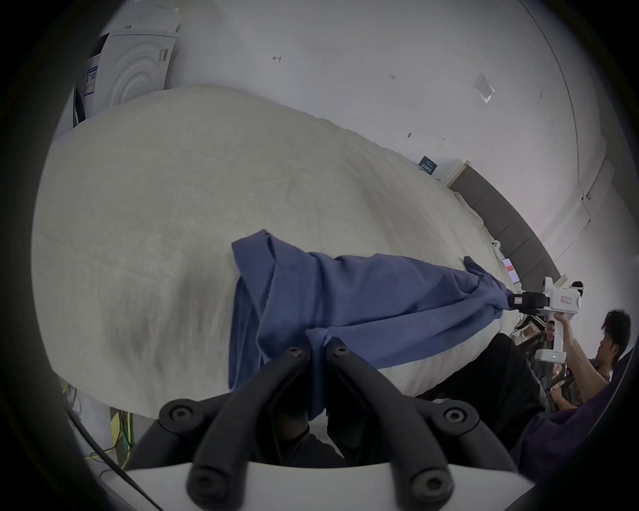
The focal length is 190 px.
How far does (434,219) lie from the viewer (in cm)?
48.9

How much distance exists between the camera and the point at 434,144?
3.639 feet

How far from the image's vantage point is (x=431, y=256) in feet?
1.06

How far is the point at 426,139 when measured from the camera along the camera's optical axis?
1076 mm

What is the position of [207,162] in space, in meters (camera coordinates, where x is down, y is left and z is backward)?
(-0.129, 0.155, -0.211)

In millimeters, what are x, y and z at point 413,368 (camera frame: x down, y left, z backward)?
(126, -105, -170)

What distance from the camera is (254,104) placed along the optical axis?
521 mm

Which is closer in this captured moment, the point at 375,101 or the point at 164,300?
the point at 164,300

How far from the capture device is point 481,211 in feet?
3.29

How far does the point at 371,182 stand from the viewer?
41.1 cm

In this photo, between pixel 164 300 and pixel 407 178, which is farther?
pixel 407 178

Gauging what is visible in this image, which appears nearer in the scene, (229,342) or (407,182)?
(229,342)

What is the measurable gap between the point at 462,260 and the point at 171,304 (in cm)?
58.3

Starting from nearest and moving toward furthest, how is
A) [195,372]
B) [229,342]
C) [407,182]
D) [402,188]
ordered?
[195,372], [229,342], [402,188], [407,182]

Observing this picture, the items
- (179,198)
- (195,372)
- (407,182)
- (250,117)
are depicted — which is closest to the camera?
(195,372)

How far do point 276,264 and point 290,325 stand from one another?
45 mm

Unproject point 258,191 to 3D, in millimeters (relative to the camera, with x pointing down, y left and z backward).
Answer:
(-80, 76, -219)

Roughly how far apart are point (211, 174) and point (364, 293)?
0.748ft

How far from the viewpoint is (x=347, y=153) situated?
19.31 inches

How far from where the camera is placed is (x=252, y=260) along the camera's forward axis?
138mm

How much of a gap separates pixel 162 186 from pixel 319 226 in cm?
19.7

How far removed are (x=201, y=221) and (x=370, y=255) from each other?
0.655 ft

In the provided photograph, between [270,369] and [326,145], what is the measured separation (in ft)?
1.72
